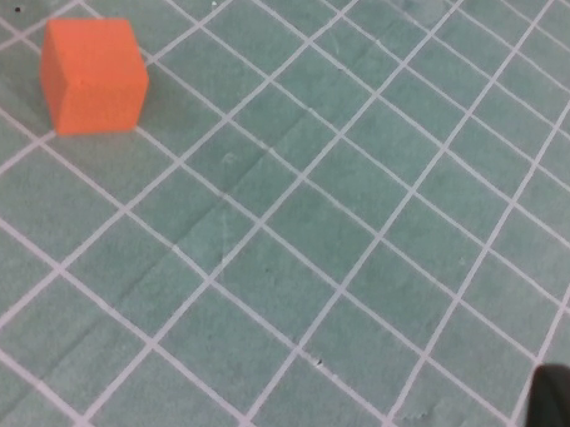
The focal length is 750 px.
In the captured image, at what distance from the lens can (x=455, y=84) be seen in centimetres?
46.7

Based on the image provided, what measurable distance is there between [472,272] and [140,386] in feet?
0.60

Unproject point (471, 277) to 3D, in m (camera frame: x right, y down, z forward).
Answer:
(0.095, 0.033, 0.390)

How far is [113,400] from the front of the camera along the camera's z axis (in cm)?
29.1

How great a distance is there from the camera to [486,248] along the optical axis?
1.328ft

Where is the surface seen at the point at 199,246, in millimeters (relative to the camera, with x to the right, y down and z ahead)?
(-38, 15, 340)

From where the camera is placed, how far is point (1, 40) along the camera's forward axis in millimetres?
359

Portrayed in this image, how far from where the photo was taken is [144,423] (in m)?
0.29

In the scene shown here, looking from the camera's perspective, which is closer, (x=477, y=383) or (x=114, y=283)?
(x=114, y=283)

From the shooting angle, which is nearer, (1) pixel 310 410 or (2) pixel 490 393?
(1) pixel 310 410

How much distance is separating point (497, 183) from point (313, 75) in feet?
0.40

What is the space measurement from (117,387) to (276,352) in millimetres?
70

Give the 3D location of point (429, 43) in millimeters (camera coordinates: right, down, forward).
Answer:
(91, -108, 479)

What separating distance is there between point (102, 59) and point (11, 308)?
113mm

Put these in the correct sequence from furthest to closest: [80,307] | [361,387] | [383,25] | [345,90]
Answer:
[383,25]
[345,90]
[361,387]
[80,307]

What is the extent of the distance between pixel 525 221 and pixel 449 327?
0.10 meters

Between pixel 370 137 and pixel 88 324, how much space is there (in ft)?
0.62

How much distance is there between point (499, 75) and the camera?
0.49 metres

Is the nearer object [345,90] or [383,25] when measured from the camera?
[345,90]

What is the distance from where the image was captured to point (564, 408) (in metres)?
0.10

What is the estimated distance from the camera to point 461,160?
433 mm

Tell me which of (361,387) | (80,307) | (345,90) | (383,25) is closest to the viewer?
(80,307)

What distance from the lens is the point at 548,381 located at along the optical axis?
0.353ft
